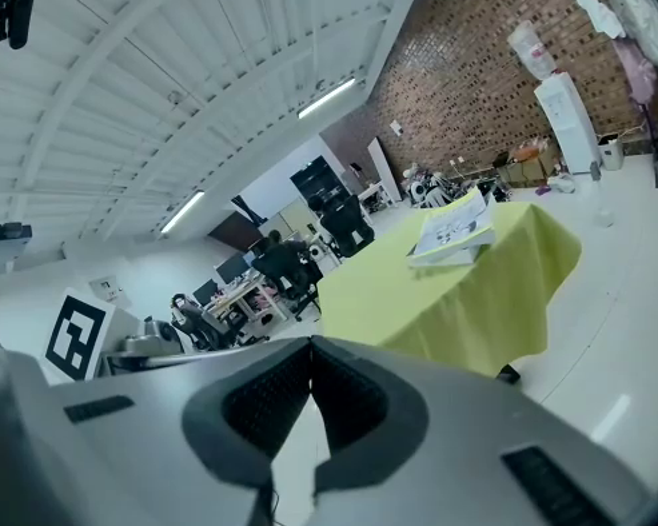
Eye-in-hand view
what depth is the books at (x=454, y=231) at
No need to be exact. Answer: roughly 0.4 m
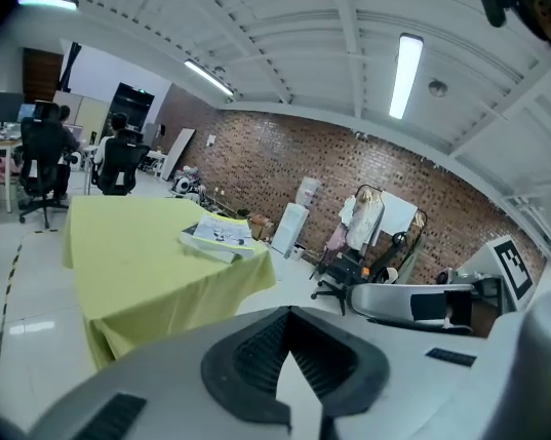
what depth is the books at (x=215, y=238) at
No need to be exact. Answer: roughly 0.5 m
